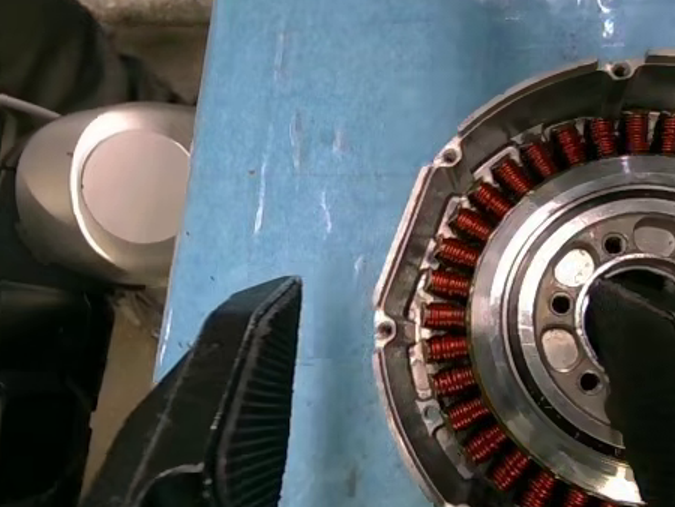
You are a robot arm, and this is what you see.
A string stretched from the spot at pixel <81, 390> to the spot at pixel <453, 65> would measure 9.4 inches.
The spot at pixel <197, 290> is at a depth of 6.2 inches.
The spot at pixel <345, 18> has a depth from the camera of 6.5 inches.
